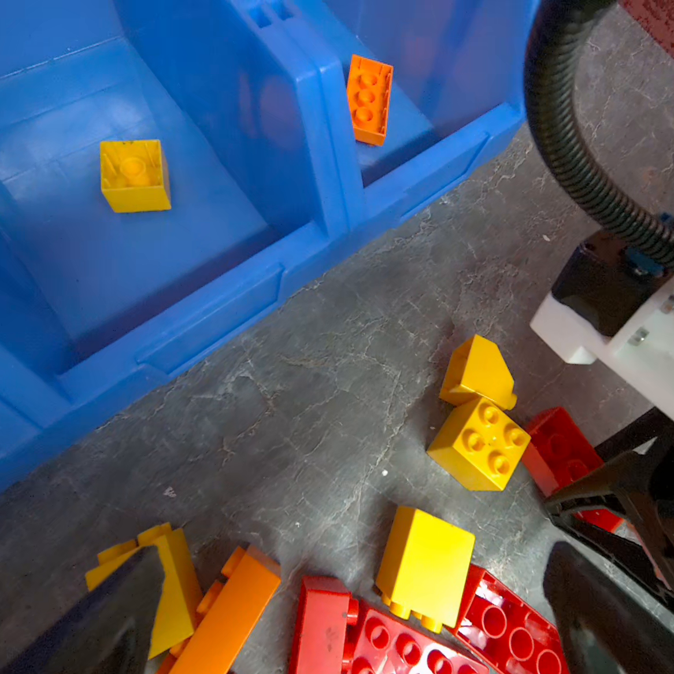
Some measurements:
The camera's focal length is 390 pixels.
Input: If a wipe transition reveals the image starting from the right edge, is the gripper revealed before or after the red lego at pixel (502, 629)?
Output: after
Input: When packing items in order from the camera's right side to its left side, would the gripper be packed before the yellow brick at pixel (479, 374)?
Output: no
